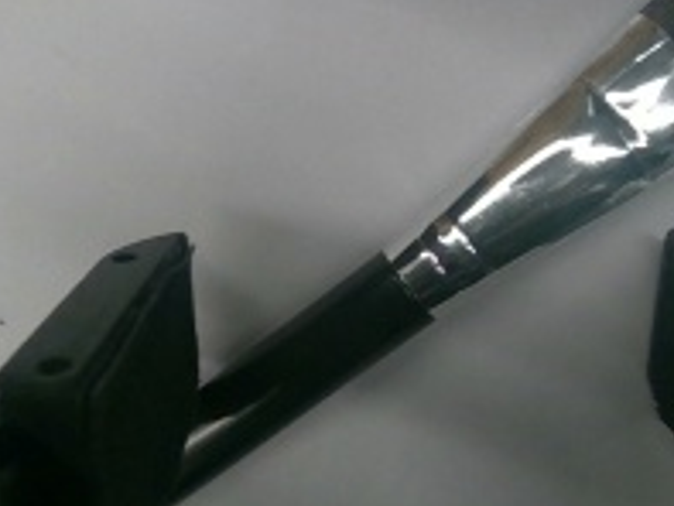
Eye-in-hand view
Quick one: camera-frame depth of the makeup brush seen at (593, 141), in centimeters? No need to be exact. 10 centimeters
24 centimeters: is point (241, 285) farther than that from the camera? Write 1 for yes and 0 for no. 0
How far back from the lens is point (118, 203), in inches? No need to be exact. 4 inches
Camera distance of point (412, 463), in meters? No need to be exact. 0.11 meters
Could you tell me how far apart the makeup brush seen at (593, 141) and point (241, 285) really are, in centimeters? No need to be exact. 5 centimeters
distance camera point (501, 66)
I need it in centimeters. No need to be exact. 10 centimeters
